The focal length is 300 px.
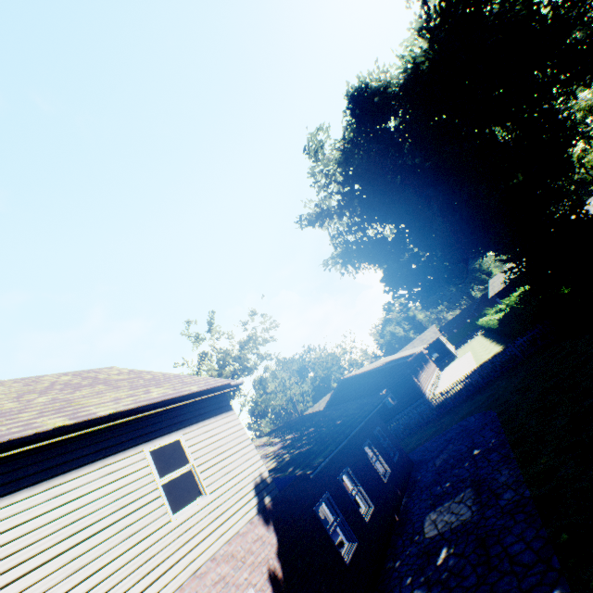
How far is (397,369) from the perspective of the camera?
1091 inches

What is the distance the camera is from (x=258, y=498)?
770 cm

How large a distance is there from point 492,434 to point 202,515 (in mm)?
11840

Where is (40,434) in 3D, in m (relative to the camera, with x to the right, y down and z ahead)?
(-4.40, 2.36, 5.09)

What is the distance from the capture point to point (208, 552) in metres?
6.05

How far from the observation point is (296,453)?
33.3 feet

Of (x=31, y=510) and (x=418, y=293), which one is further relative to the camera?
(x=418, y=293)

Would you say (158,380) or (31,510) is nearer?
(31,510)

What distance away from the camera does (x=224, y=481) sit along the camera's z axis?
738 cm

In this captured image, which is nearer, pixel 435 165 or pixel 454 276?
pixel 435 165

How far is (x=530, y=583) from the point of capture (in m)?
5.37

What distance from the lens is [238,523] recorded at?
689 cm

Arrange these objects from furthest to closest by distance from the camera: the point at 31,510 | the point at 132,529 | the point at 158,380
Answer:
the point at 158,380
the point at 132,529
the point at 31,510

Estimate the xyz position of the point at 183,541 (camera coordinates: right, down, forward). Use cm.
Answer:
(-223, 485, 587)

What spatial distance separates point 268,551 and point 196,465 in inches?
101

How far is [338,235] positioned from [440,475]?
82.2 ft

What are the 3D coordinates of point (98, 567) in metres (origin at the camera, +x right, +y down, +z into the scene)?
(-3.20, 4.38, 4.79)

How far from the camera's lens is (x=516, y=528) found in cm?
677

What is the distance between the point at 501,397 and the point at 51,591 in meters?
18.5

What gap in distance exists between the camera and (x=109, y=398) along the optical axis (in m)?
7.51

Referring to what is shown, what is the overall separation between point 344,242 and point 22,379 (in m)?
29.3

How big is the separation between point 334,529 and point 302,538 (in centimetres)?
140

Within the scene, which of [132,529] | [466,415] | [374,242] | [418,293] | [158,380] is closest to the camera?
[132,529]
